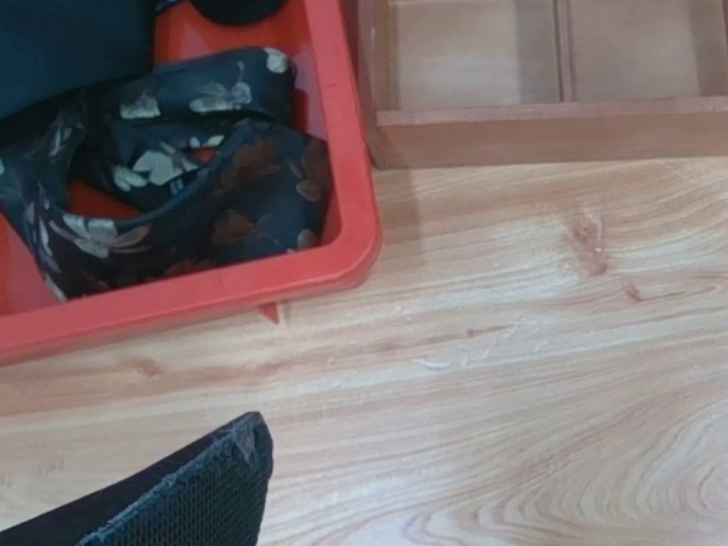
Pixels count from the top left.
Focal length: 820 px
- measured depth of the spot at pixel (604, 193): 37.9 centimetres.
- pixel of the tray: (642, 129)
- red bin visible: Y.
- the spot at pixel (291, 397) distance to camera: 38.4 centimetres.
